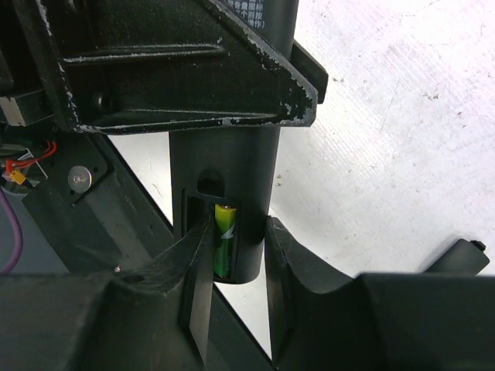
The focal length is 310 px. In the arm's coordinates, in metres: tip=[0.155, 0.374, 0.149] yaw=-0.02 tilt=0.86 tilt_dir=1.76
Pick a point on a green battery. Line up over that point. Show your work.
Green battery: pixel (224, 212)
Where the gripper would land: (239, 222)
Offset right in the picture ≈ -0.002 m
Offset up in the picture ≈ 0.007 m
Picture right, in the arm's axes = (cos(yaw), sin(yaw)) = (cos(-0.02), sin(-0.02)) = (1.000, -0.020)
Picture up, in the arm's axes = (-sin(yaw), cos(yaw)) = (0.020, 1.000)
Move = offset right × picture right + offset up × picture up = -0.002 × (1.000, -0.020) + 0.007 × (0.020, 1.000) = (-0.002, 0.007) m
Target = tip + move = (0.155, 0.374) + (-0.002, 0.007) = (0.153, 0.381) m
Distance to move = √((-0.002)² + 0.007²) = 0.007 m
Lined up already (within 0.02 m)? 0.007 < 0.02, so yes
